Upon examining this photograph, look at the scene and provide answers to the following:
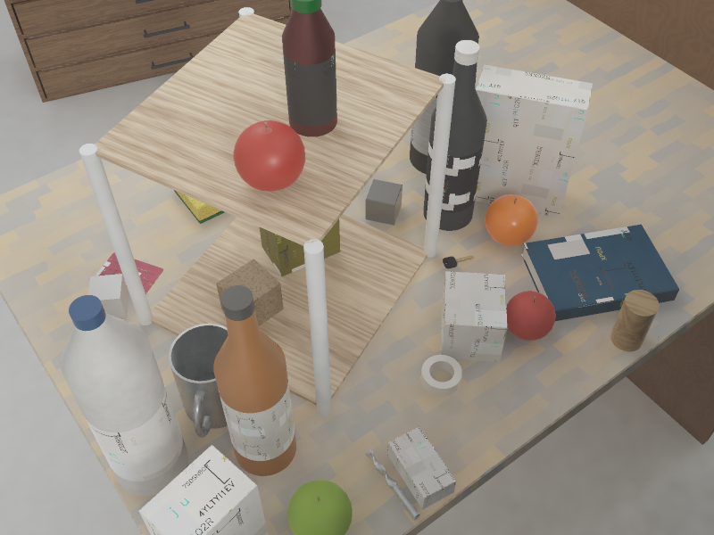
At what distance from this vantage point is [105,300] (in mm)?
1097

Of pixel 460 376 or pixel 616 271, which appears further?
pixel 616 271

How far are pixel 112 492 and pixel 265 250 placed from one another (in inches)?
37.94

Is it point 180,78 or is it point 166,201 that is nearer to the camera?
point 180,78

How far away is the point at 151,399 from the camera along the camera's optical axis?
0.839 meters

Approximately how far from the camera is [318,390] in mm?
986

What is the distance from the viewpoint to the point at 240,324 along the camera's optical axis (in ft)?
2.561

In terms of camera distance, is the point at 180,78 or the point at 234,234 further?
the point at 234,234

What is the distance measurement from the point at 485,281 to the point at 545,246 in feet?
0.522

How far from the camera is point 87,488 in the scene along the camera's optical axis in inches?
73.77

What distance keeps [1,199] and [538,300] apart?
2.741ft

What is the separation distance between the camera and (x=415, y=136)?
127.5 centimetres

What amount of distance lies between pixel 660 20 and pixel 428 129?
54.5 centimetres

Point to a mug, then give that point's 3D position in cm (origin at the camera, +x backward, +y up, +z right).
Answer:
(198, 366), at (-104.6, -12.6, -20.3)

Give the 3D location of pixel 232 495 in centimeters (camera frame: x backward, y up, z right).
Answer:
(-78.4, -21.9, -11.9)

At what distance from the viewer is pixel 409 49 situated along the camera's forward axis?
60.09 inches

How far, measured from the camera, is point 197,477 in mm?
796

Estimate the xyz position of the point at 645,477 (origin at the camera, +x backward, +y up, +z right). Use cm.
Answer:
(-188.6, -48.5, 66.6)
